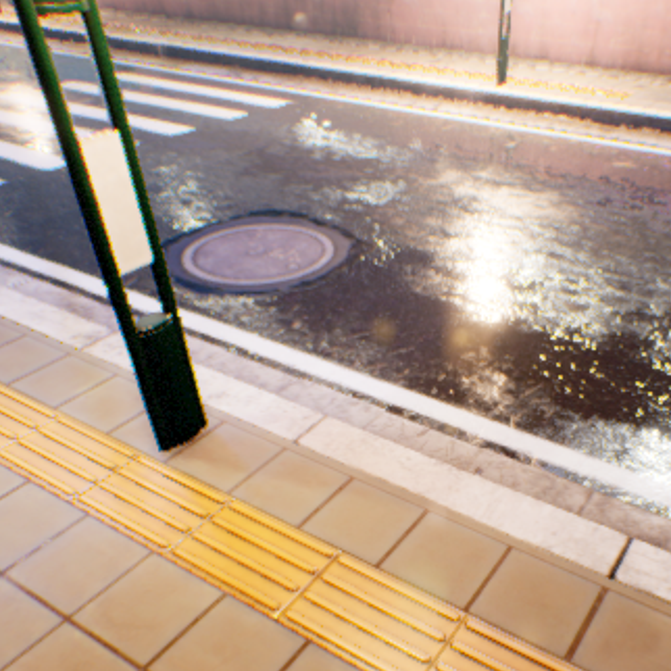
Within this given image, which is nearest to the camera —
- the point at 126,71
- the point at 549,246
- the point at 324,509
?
the point at 324,509

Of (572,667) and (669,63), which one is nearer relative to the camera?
(572,667)

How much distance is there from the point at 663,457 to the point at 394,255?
8.64 ft

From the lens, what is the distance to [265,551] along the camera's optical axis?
226 cm

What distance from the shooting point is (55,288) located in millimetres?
4742

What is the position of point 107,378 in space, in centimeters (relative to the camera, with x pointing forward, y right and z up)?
(334, -103, -23)

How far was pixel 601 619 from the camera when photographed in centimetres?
185

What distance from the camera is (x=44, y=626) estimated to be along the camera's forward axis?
82.2 inches

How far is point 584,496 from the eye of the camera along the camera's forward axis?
261 centimetres

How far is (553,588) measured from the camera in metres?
1.98

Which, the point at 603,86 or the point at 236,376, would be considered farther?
the point at 603,86

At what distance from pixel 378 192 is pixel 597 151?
2577 millimetres

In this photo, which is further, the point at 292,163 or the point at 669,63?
the point at 669,63

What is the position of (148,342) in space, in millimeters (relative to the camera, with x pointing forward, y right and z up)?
(2601, -652, -52)

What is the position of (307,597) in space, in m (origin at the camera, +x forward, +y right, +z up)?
(2.06, -0.09, -0.84)

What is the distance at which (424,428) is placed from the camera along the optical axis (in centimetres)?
313

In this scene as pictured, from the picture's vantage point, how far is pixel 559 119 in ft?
26.4

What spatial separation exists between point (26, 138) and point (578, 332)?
6.48m

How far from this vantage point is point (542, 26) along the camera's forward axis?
9722 millimetres

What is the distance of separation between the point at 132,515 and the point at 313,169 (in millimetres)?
4849

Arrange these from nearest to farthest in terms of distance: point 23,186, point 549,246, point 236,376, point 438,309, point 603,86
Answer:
point 236,376 → point 438,309 → point 549,246 → point 23,186 → point 603,86

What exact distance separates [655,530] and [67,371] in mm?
2755

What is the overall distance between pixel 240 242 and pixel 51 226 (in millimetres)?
1529
